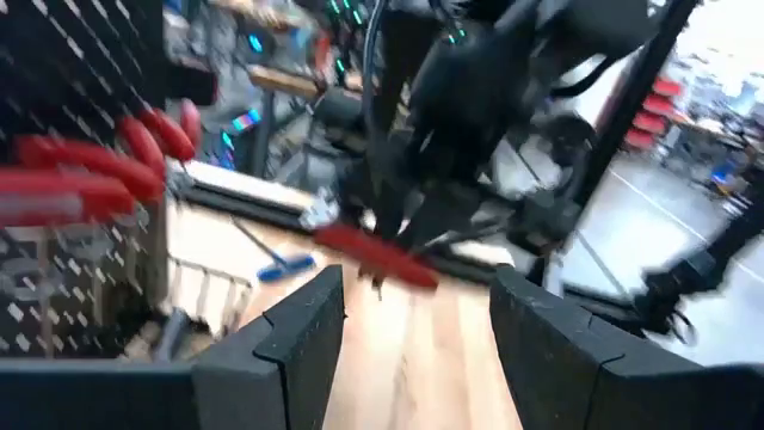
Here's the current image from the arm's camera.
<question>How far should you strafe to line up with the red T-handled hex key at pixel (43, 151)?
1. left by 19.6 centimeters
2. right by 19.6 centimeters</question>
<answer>1.</answer>
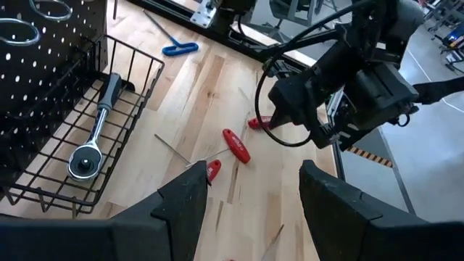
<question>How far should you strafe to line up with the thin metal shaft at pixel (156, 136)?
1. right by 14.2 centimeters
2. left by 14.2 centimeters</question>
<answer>2.</answer>
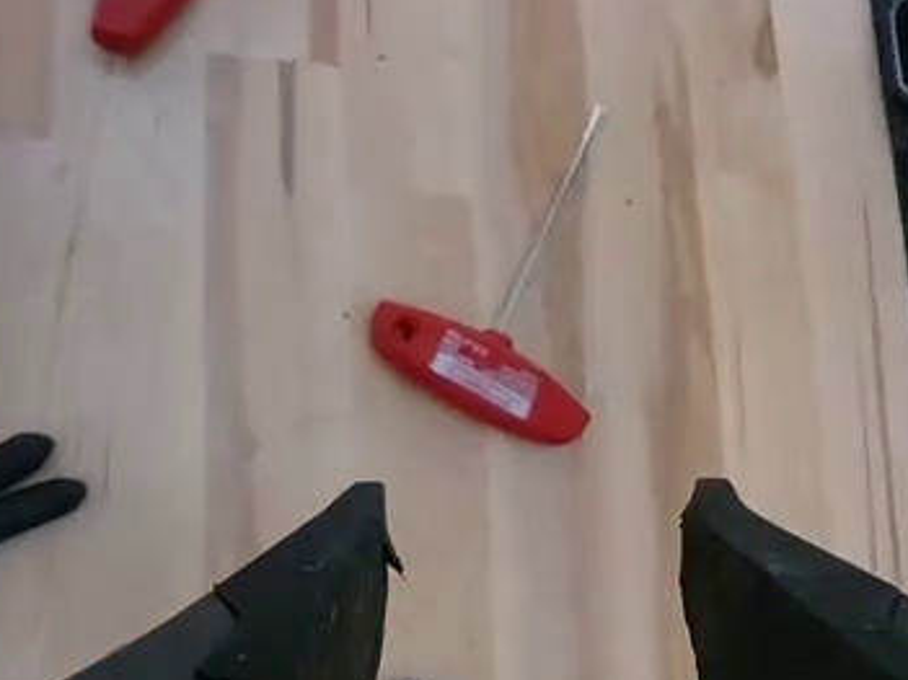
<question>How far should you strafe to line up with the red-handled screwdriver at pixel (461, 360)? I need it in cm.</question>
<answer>left by 1.1 centimeters</answer>
